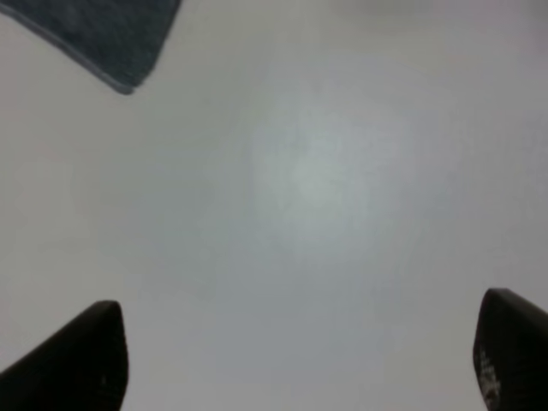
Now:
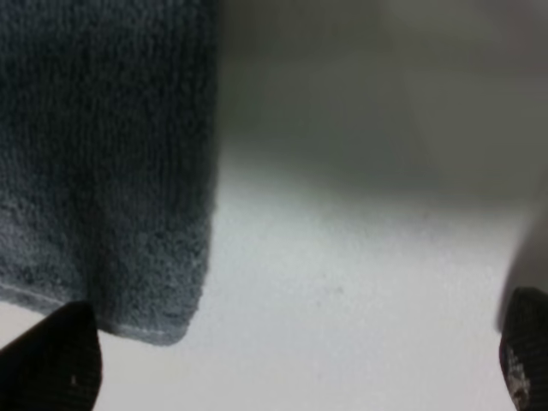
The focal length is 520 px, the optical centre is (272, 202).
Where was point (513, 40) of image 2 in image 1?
out of view
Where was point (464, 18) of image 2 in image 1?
out of view
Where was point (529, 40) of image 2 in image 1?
out of view
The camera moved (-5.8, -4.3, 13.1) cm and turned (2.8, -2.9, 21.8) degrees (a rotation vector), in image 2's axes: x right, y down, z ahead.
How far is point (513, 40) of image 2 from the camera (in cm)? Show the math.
In image 1: out of view, so can't triangulate
Estimated depth: about 7.5 cm
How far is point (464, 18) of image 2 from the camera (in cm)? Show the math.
In image 1: out of view, so can't triangulate
Estimated depth: about 7.5 cm
